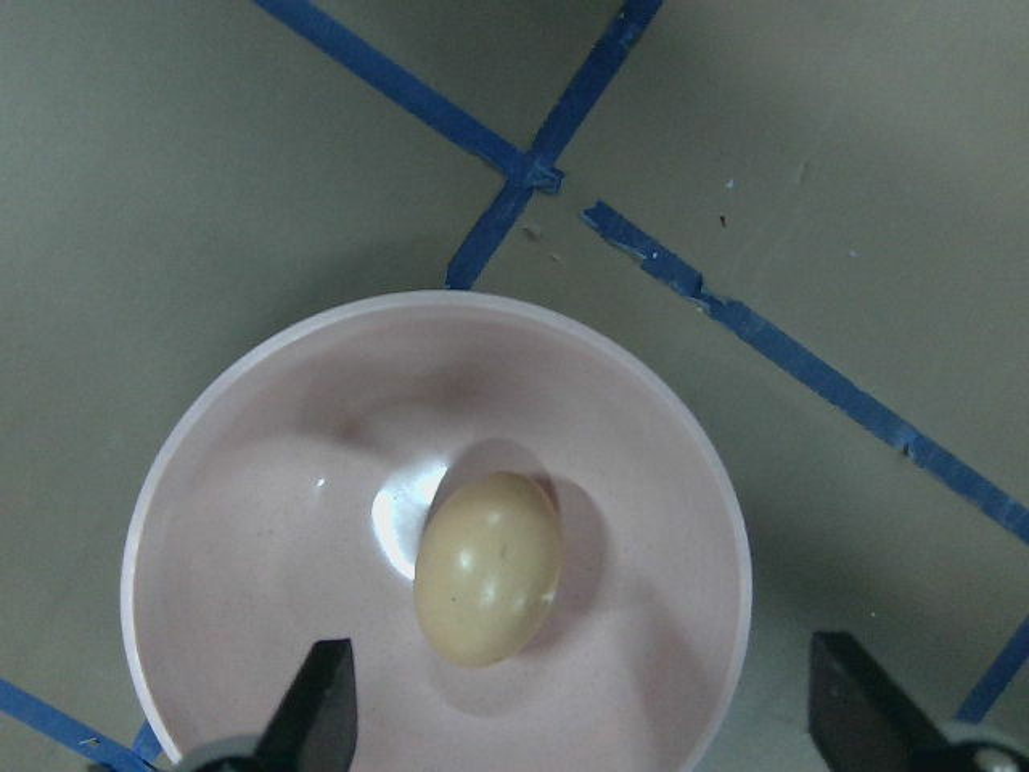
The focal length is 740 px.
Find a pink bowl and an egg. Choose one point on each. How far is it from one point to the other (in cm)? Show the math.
Pink bowl: at (295, 483), depth ≈ 21.2 cm
Egg: at (491, 550), depth ≈ 20.2 cm
Difference in the image plane ≈ 5.9 cm
Depth difference = 21.2 − 20.2 = 1.0 cm
Distance = √(difference in the image plane² + depth difference²) = √(5.9² + 1.0²) = 6.0 cm
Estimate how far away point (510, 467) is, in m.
0.230
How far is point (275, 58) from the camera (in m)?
0.220
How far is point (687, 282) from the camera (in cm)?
23.4
